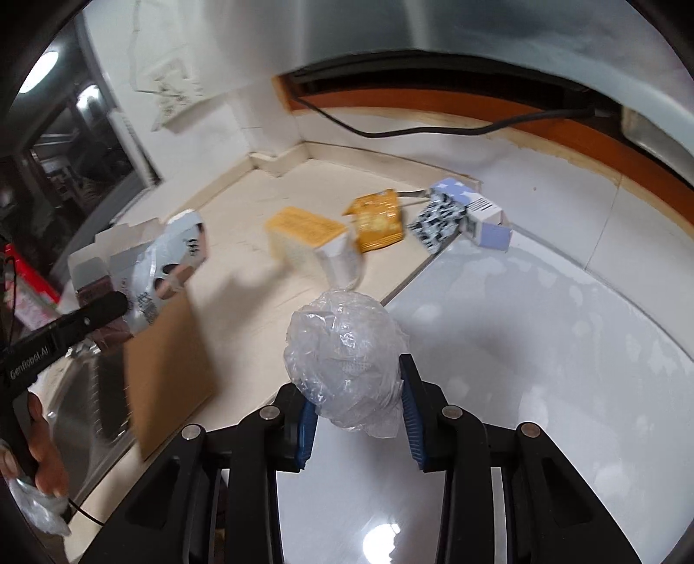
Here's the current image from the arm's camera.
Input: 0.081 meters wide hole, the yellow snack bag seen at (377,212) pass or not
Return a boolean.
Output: True
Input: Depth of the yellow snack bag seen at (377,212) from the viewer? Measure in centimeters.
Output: Depth: 27.9 centimeters.
